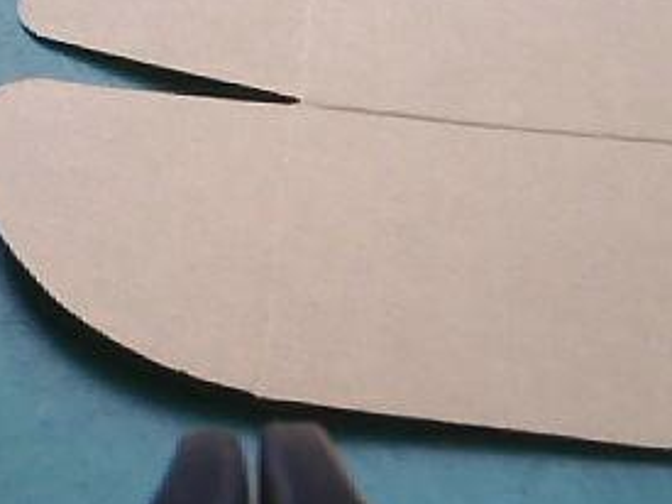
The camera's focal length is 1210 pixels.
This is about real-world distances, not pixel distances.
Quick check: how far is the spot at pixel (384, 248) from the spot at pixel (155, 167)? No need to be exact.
3 inches
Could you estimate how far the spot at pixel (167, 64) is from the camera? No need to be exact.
15 inches
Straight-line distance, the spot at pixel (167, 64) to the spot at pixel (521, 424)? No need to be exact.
6 inches
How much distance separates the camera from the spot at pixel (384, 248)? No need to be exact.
13 inches
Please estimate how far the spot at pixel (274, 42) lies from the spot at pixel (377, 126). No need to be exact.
2 inches
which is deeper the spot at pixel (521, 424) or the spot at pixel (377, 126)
The spot at pixel (377, 126)
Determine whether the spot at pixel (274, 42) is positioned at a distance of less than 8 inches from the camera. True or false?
False
